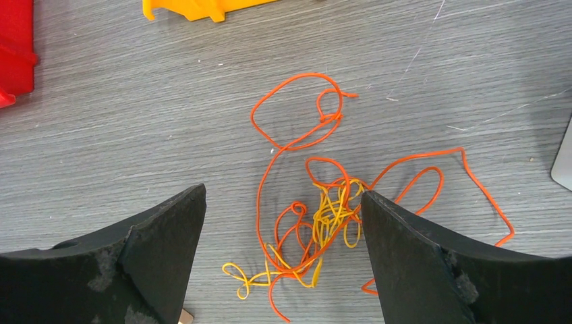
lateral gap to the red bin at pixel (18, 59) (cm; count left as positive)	+26.3
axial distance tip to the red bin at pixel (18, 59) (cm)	17.7
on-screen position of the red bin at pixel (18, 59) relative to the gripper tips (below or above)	above
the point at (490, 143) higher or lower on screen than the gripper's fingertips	higher
